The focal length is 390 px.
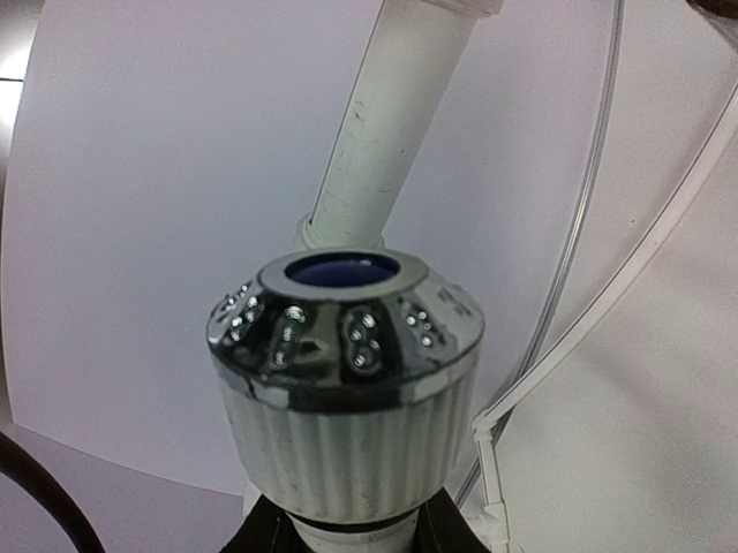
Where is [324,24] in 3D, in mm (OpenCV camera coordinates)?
(-47, -331, 459)

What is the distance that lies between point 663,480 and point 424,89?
44.0 cm

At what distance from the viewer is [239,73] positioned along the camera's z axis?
1.518 feet

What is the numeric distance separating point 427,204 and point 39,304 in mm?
644

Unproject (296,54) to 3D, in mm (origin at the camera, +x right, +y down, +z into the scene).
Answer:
(-83, -287, 467)

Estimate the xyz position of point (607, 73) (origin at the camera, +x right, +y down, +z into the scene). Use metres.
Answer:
(0.400, -0.318, 0.492)

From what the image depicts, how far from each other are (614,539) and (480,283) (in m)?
0.41

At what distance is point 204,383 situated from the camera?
0.57m

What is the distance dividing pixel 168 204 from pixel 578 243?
0.59m

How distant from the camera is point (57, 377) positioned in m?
0.54

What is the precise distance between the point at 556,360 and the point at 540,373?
0.137 ft

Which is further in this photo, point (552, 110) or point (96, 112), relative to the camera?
point (552, 110)

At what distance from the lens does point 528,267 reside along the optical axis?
58.7 cm

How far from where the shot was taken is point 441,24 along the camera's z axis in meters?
0.08

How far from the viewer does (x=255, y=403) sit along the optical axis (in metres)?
0.05

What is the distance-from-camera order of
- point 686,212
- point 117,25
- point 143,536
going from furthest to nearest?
point 143,536 > point 117,25 > point 686,212

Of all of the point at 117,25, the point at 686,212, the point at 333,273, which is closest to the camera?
the point at 333,273

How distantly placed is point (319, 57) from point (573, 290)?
19.02 inches

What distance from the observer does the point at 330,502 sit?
0.05m

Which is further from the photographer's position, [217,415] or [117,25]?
[217,415]

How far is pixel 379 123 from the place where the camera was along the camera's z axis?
0.10m

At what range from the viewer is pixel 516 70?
1.654 ft

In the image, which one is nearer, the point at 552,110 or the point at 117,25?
the point at 117,25
